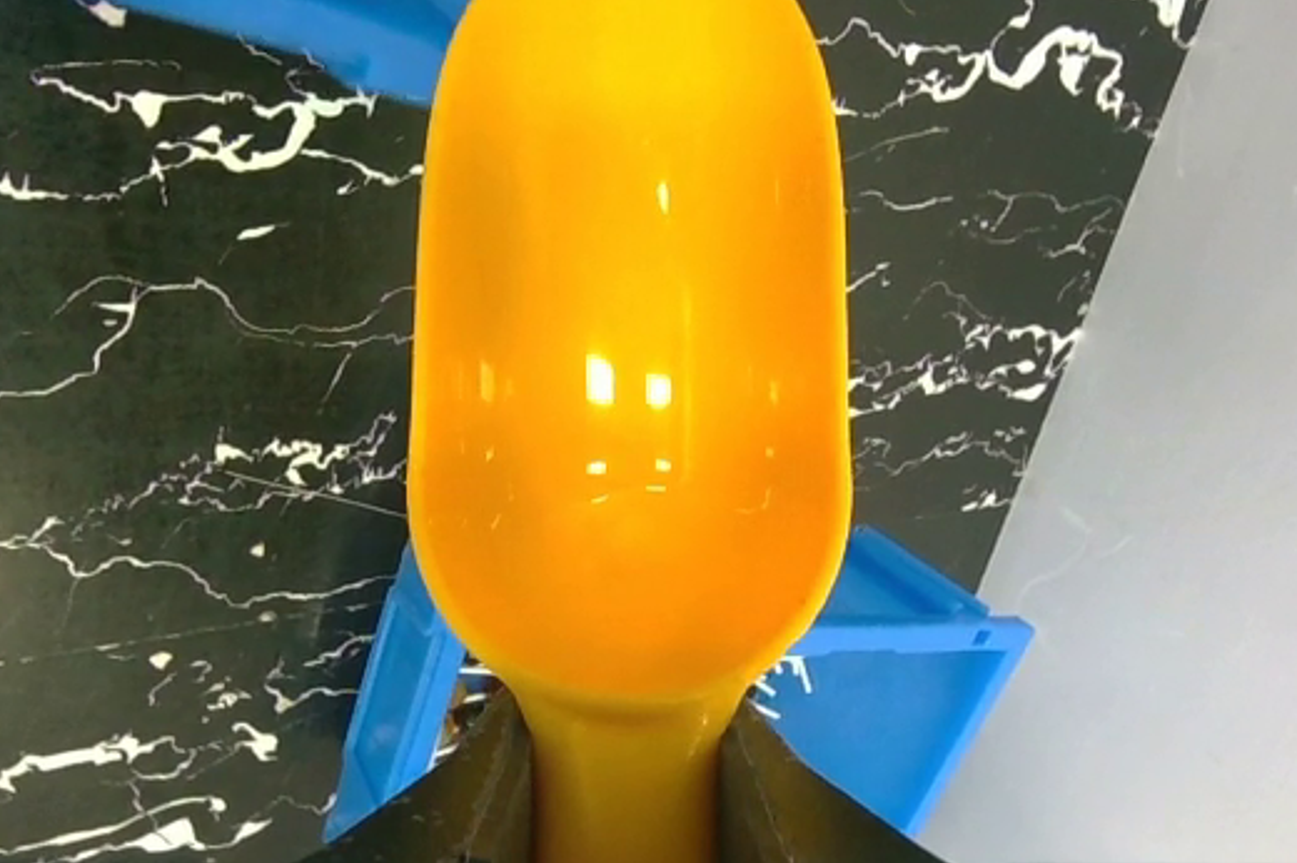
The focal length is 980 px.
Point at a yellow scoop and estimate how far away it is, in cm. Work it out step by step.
Location: (629, 427)
Endpoints: (417, 553), (839, 553)
Span in the image = 839 - 417 = 422 px
Physical span ≈ 5.1 cm
Depth = focal length × physical span / span in the image = 980 × 5.1 / 422 = 11.8 cm
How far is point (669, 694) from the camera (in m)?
0.112
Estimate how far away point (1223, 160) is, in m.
0.439
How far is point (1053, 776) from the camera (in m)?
0.563
